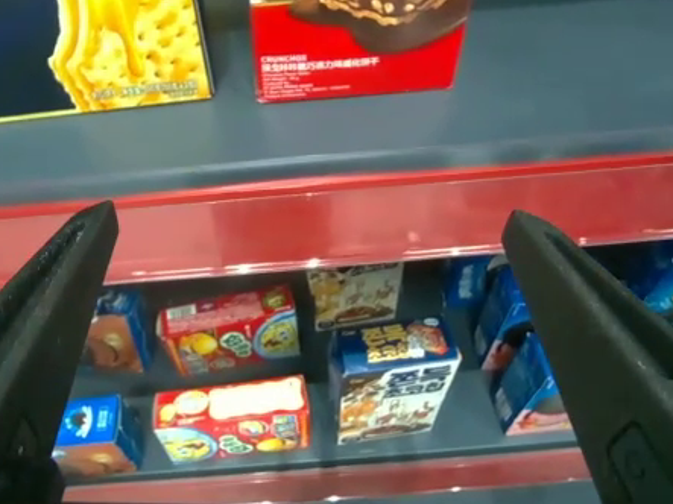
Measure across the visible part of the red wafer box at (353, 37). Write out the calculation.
True span ≈ 9.4 cm
Edges: (254, 37), (462, 37)
Span in the image = 462 − 254 = 208 px
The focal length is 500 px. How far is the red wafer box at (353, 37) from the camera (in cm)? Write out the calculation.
Distance from the camera = focal length × true span / span in the image = 500 × 9.4 / 208 = 22.6 cm
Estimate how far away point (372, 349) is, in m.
0.42
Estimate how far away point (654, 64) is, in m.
0.25
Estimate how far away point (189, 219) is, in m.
0.22
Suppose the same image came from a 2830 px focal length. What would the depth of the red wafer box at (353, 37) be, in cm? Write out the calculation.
Distance from the camera = focal length × true span / span in the image = 2830 × 9.4 / 208 = 127.9 cm
